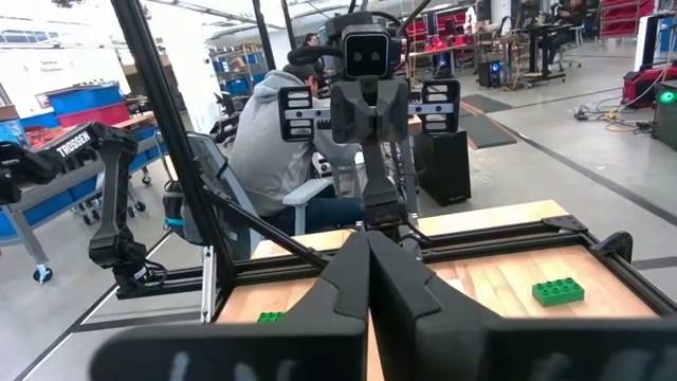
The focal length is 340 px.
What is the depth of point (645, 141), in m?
2.946
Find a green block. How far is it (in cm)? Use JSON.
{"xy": [557, 290], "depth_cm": 52.9}
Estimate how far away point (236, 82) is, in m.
5.147
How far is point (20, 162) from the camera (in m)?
0.608
